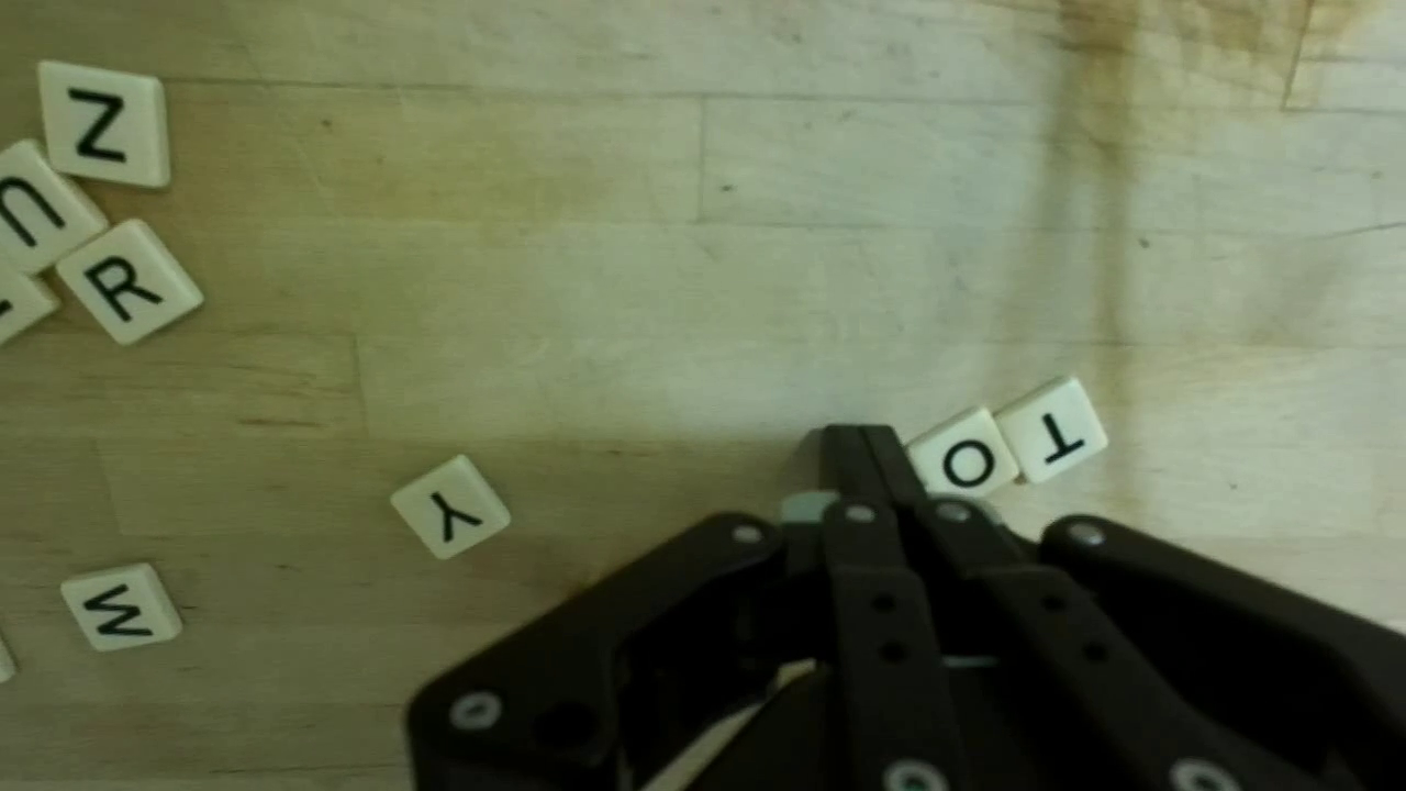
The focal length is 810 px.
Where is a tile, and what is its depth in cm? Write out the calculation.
Location: (104, 106)
Edge pixels: (95, 178), (112, 70)
Size in pixels = √((112 - 95)² + (178 - 70)²) = 109 px
True size ≈ 1.9 cm
Depth = focal length · true size / size in pixels = 810 · 1.9 / 109 = 14.1 cm
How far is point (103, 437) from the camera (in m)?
0.167
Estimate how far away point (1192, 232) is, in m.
0.160
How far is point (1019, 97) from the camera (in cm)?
14.9
